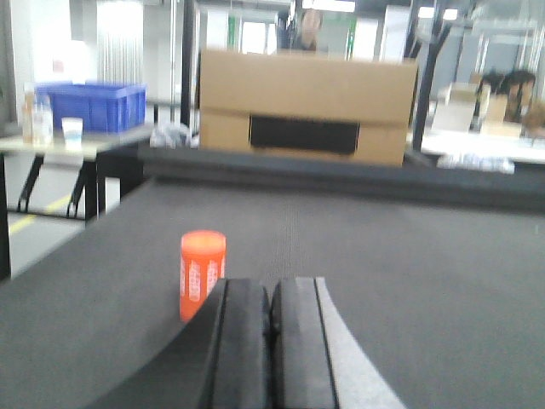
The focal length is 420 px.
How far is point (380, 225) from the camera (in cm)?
76.4
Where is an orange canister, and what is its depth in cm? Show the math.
Location: (203, 274)
Edges: (179, 275), (223, 276)
Apparent span = sqrt((223 - 179)^2 + (276 - 275)^2) = 44 px
True span: about 4.3 cm
Depth = focal length * true span / apparent span = 420 * 4.3 / 44 = 41.0 cm
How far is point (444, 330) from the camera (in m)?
0.448
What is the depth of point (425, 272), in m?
0.583
